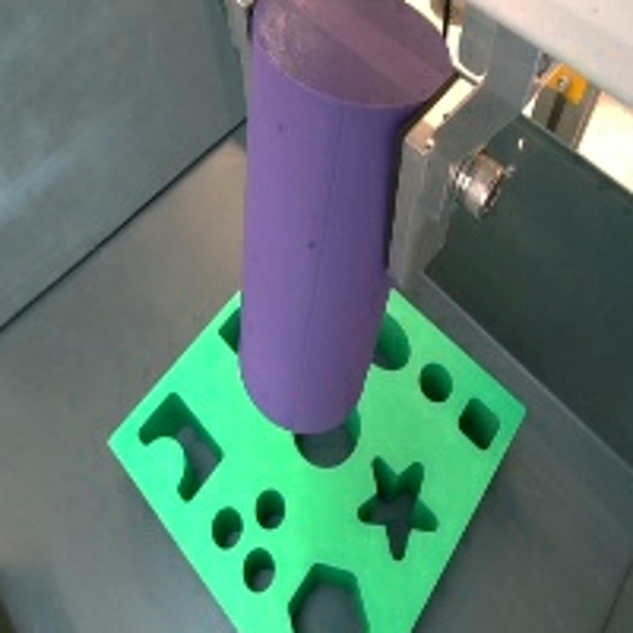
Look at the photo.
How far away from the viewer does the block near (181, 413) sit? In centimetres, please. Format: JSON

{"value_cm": 41.3}

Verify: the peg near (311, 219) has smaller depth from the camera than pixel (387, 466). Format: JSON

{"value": true}

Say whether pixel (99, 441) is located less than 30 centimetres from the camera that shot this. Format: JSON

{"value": false}

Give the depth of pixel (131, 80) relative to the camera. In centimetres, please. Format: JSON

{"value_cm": 51.6}

